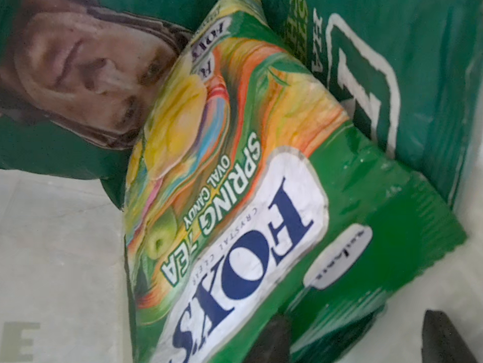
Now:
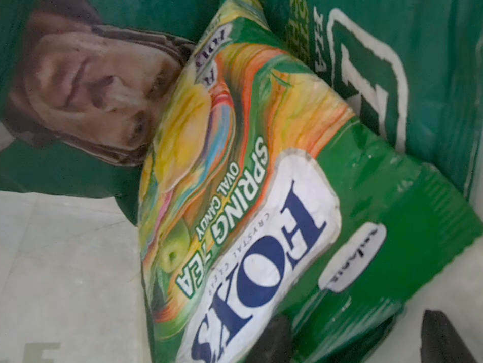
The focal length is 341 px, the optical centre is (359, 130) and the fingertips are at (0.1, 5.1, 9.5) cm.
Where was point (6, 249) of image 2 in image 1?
out of view
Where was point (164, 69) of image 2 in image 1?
[159, 55]
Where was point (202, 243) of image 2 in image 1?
[189, 233]
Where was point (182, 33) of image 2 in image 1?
[179, 20]
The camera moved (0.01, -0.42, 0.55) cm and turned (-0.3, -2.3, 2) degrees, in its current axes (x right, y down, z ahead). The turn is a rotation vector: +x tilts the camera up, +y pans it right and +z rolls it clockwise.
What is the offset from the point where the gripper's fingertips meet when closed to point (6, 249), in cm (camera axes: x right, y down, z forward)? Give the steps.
In image 1: out of view, so can't triangulate
Depth ≈ 15.8 cm
Right of the camera ≈ -16.4 cm
Down from the camera ≈ 5.1 cm
From the fingertips = (right, down, depth) - fingertips = (-16.4, 5.1, 15.8) - (0.1, 5.1, 9.5) = (-16.5, 0.0, 6.3) cm
Between the fingers? no
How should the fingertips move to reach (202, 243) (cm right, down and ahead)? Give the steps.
In image 1: (189, 233)
Lens distortion: small
Corrected for the turn = (189, 233) rotated by (0.3, 2.3, -2) degrees = (210, 235)
Parallax in x = 210 - 202 = 8 px, too small to triangulate
Depth ≈ 12.3 cm
Right of the camera ≈ -5.6 cm
Down from the camera ≈ 3.8 cm
From the fingertips = (right, down, depth) - fingertips = (-5.6, 3.8, 12.3) - (0.1, 5.1, 9.5) = (-5.7, -1.3, 2.8) cm
Between the fingers? no
